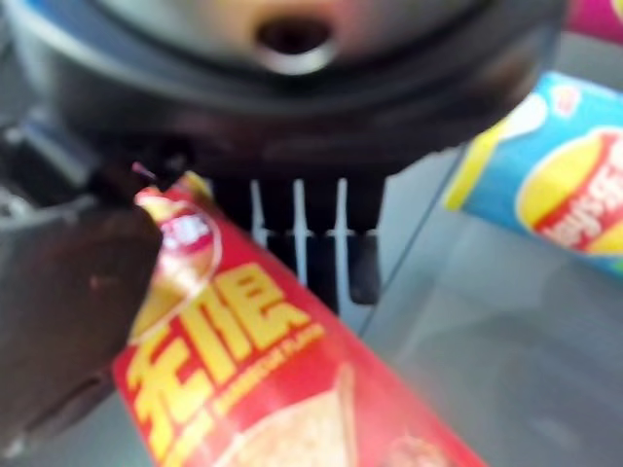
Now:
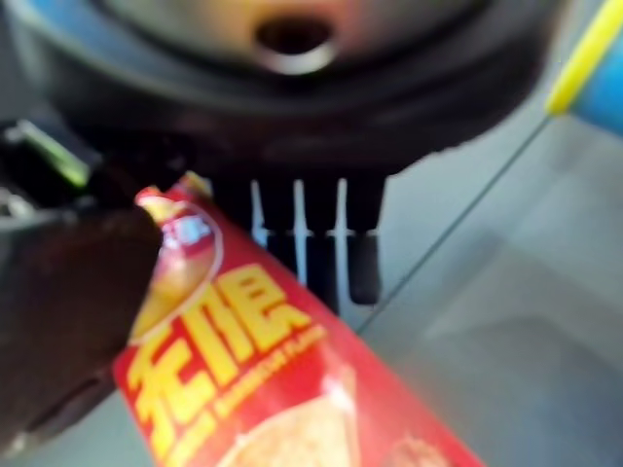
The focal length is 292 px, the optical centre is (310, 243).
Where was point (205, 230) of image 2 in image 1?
moved
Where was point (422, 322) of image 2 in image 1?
[397, 361]
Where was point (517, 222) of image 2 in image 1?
[454, 259]
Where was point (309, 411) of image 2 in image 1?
moved
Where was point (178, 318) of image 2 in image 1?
moved
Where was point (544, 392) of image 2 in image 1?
[504, 404]
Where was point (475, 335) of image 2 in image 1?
[441, 364]
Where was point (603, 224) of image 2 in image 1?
[519, 252]
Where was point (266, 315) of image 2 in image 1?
moved
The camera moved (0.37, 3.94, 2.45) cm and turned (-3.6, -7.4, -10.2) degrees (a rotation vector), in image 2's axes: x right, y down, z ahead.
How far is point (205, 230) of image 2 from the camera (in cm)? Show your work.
Same point in image 1: it moved, so can't triangulate
Depth ≈ 8.6 cm
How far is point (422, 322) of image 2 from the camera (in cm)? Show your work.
Same point in image 1: (397, 361)
Lens distortion: small
Without the rotation = (397, 361) rotated by (3.6, 7.4, 10.2) degrees = (415, 362)
Disparity in y = 362 - 322 = 40 px
Pixels from centre = 362 - 243 = 119 px
Depth = (focal length · move down - pixels from centre · move ahead) / disparity = (292 · 3.94 - 119 · 2.45) / 40 = (1150.48 - 291.55) / 40 = 858.93 / 40 = 21.5 cm
